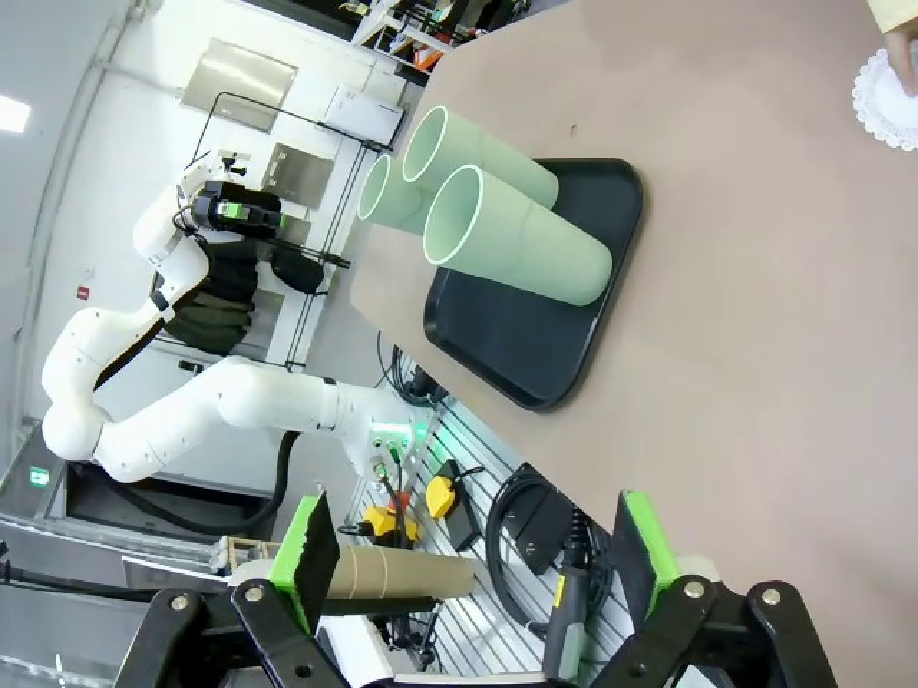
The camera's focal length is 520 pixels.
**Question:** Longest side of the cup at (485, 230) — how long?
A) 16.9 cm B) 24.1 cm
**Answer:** A)

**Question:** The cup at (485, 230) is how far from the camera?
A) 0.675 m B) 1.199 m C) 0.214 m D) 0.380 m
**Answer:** D)

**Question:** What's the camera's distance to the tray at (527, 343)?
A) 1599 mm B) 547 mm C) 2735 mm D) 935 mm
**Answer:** B)

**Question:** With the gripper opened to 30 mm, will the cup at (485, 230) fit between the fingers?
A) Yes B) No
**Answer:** B)

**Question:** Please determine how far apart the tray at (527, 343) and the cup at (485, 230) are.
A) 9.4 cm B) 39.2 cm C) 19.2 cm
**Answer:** C)

